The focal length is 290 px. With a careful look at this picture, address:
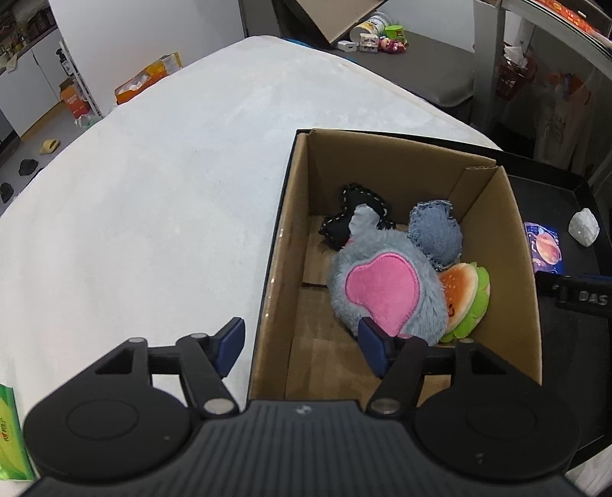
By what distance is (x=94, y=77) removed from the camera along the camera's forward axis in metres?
0.875

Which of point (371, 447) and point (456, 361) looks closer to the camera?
point (371, 447)

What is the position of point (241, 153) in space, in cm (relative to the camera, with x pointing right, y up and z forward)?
(-7.3, 12.3, 32.3)

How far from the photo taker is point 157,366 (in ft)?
0.278

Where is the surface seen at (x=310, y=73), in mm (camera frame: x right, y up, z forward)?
(13, 306, 408)

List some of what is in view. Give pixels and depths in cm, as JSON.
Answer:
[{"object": "brown cardboard box", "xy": [524, 301], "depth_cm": 13.4}]

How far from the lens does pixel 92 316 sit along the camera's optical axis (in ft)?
0.780

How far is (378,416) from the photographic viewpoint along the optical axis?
0.187 feet

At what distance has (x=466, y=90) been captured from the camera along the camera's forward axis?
44.5 cm

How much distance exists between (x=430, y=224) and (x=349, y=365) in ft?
0.408

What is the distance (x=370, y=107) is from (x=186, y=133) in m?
0.263

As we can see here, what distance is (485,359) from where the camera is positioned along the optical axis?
0.248ft

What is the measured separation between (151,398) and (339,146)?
18.3 centimetres

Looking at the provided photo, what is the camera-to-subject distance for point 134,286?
0.251m

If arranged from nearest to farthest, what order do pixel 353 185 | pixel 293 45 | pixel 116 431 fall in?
pixel 116 431, pixel 353 185, pixel 293 45

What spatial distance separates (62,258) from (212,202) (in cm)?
23.0

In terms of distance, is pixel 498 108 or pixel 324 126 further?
pixel 498 108

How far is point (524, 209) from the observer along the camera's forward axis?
260 millimetres
